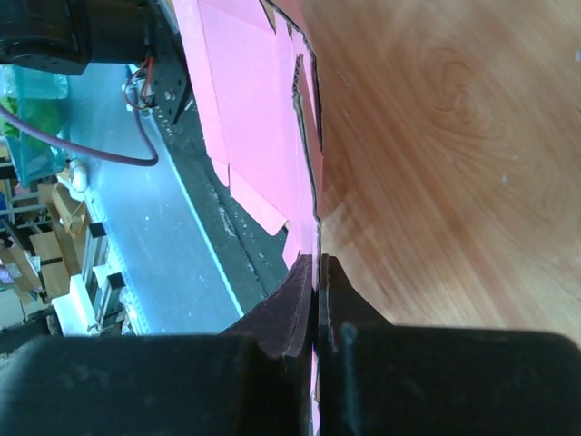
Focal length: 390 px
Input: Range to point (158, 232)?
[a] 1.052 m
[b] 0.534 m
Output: b
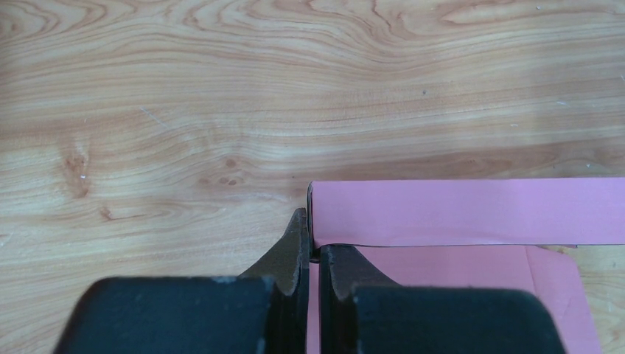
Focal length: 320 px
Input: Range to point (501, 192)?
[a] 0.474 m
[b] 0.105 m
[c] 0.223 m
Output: b
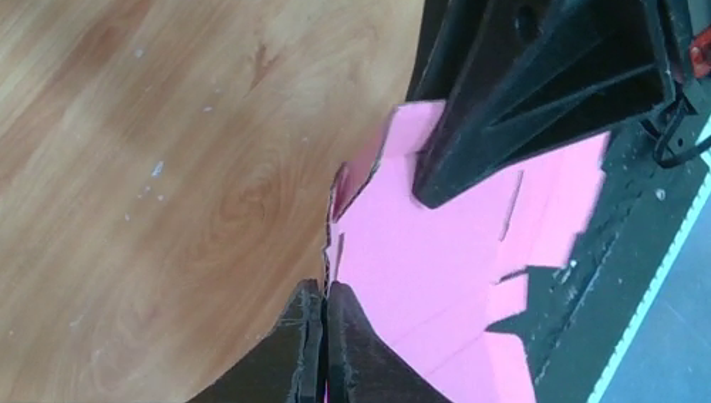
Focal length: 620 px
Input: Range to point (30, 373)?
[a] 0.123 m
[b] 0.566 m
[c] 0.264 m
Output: c
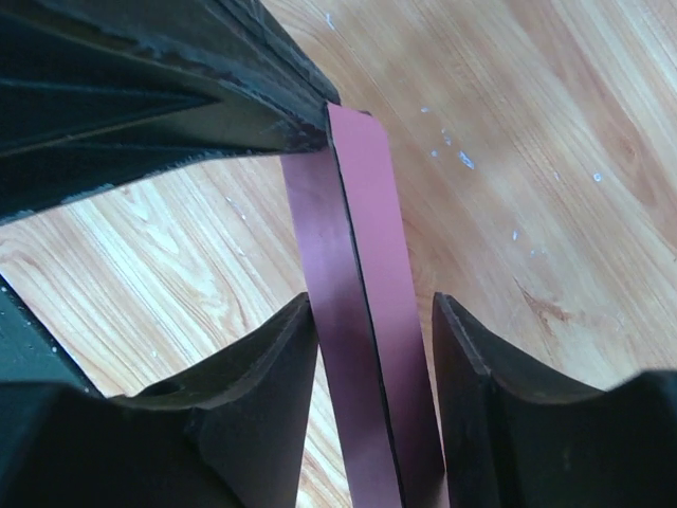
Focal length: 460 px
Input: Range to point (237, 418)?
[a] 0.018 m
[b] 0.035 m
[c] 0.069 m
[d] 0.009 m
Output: c
